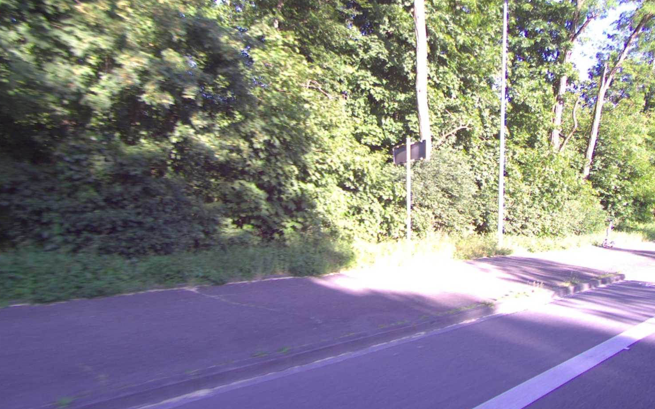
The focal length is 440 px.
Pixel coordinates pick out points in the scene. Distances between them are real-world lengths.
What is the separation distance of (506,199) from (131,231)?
13.5 meters

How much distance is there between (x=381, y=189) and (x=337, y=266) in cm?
431

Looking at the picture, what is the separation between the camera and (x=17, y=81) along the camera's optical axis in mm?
5899

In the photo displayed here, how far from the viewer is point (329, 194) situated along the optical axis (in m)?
11.8

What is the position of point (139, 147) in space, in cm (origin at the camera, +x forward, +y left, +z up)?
(751, 321, 93)

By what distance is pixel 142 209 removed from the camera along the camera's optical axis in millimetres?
7773

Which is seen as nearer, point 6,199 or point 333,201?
point 6,199

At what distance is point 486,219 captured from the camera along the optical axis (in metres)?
16.2

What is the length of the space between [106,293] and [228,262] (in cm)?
242

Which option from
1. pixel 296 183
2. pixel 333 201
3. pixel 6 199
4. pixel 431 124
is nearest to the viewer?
pixel 6 199

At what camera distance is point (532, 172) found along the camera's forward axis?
18.2m

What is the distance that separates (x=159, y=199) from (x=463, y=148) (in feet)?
40.5

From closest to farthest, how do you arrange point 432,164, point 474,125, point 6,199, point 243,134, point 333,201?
1. point 6,199
2. point 243,134
3. point 333,201
4. point 432,164
5. point 474,125

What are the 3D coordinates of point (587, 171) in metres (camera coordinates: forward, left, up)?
(25.99, -15.37, 1.87)

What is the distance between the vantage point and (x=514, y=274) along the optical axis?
10.0 meters

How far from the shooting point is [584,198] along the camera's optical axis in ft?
73.4

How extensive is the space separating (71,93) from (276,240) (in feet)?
18.3

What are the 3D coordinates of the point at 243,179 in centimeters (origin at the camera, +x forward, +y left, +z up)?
(975, 186, 54)

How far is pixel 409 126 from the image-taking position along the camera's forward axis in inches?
685

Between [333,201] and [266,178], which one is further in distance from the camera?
[333,201]

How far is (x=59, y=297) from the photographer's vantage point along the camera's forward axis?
19.9 feet

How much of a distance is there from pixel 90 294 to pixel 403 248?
745cm

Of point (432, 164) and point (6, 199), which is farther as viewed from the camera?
point (432, 164)
